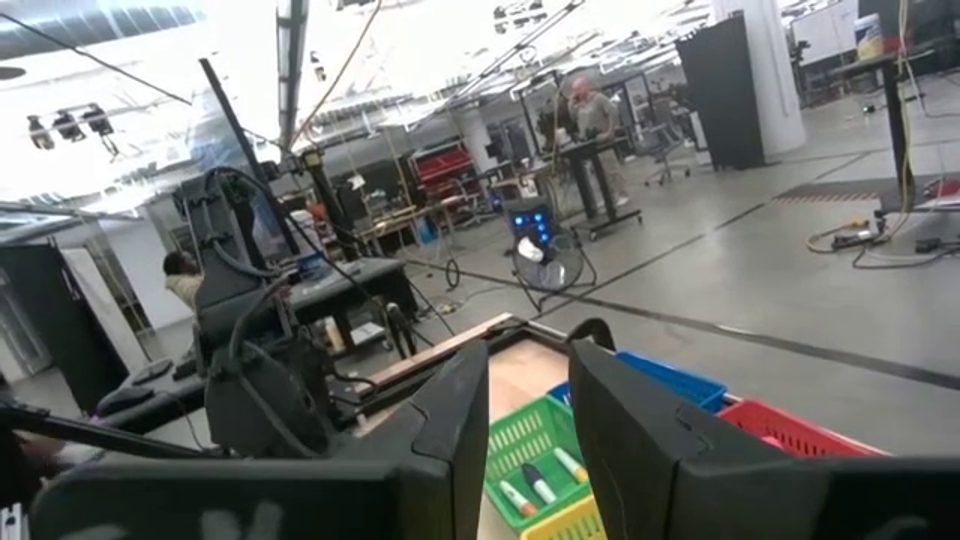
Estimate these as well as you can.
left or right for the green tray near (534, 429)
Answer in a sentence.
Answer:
To reach the green tray near (534, 429), the hand has to go right.
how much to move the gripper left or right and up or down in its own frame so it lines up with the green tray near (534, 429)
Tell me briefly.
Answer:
The gripper should go 4.6 cm right and 28.4 cm down.
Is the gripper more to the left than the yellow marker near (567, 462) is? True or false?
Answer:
True
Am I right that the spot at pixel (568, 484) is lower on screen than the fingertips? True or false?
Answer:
True.
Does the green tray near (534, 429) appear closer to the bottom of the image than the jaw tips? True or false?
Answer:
True.
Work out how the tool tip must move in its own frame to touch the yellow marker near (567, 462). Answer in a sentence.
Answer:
Move the gripper 7.4 cm right, 28.8 cm down and 28.5 cm forward.
